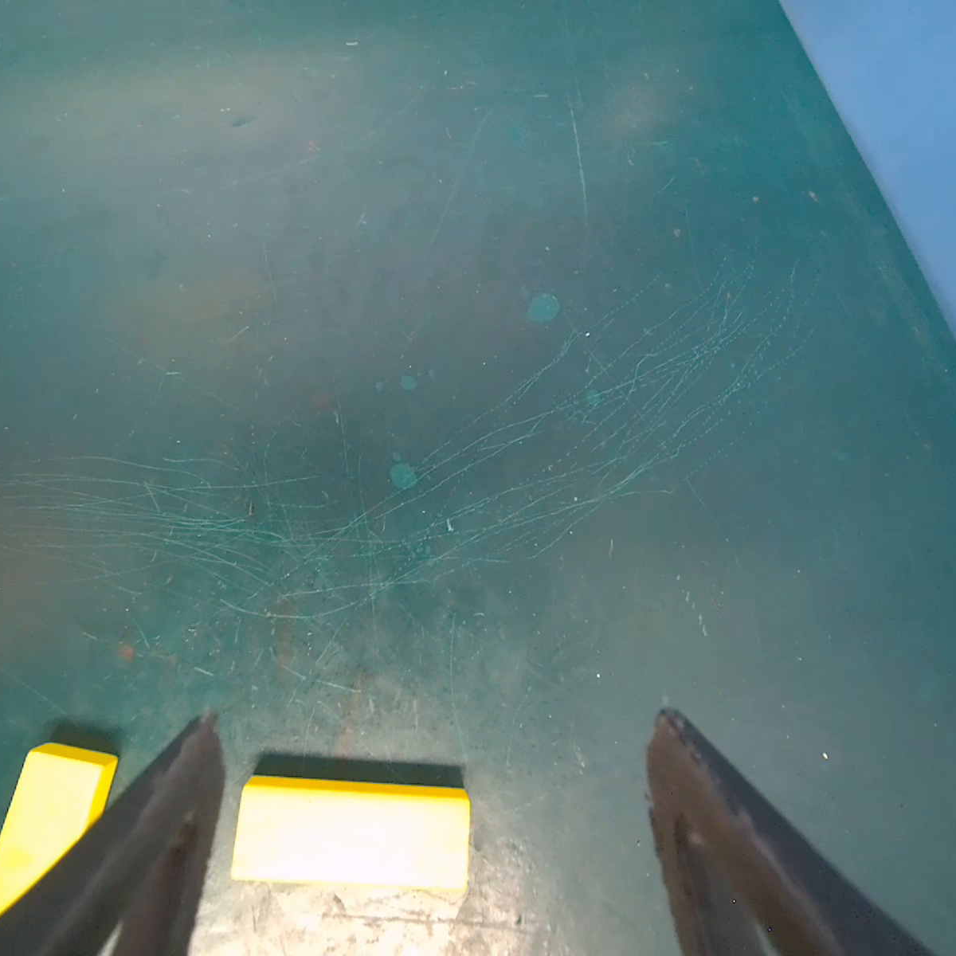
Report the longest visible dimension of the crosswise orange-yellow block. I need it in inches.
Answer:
Approx. 3.7 inches.
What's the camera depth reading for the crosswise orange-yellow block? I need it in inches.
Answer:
Approx. 8.4 inches.
